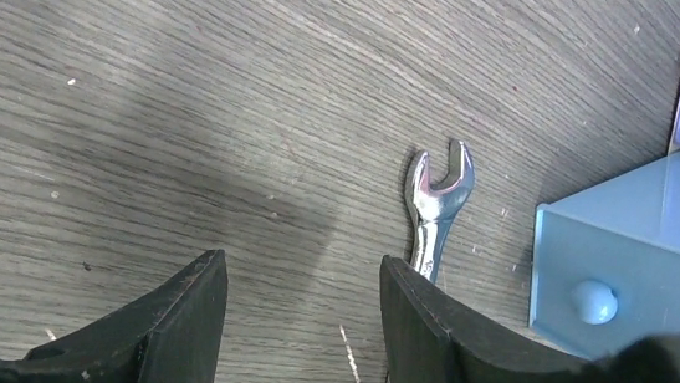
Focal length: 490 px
Prompt: If you crop this photo a little at a time from the top edge, which of the blue knob or the silver spanner gets cut off first?
Response: the silver spanner

Prompt: Sweeping your eyes across the image from left to right, which do you reach first, the silver spanner or the blue knob?
Response: the silver spanner

Prompt: Wedging a spacer between the blue knob and the silver spanner, should it be placed just left or right of the blue knob in the image?
Response: left

